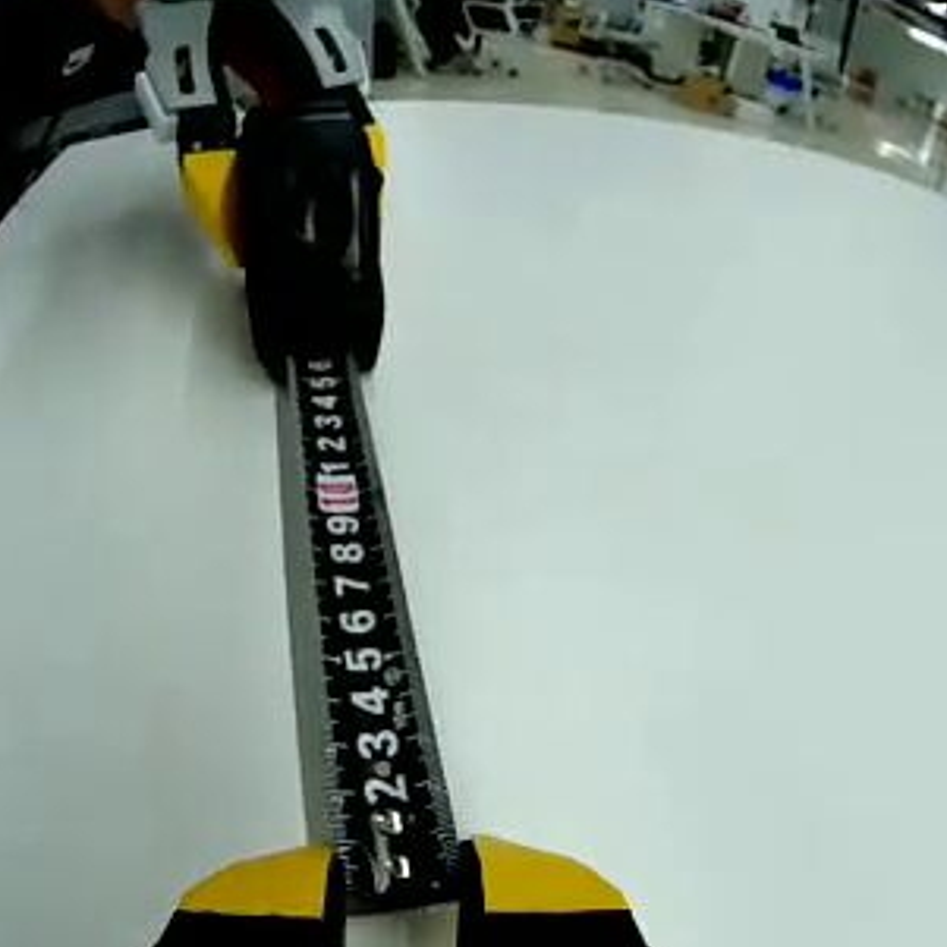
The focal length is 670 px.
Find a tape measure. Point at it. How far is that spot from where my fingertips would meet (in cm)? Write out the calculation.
Where the fingertips would meet: pixel (424, 817), depth ≈ 12.5 cm
Tape measure: pixel (366, 712), depth ≈ 13.3 cm
Forward = object depth − fingertip depth = 13.3 − 12.5 = 0.8 cm
Right of the fingertips ≈ -1.2 cm
Down from the fingertips ≈ -2.1 cm
Total distance = √(forward² + right² + down²) = √(0.8² + (-1.2)² + (-2.1)²) = 2.5 cm
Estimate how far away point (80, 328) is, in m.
0.24
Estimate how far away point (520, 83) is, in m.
3.26
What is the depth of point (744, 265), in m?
0.29
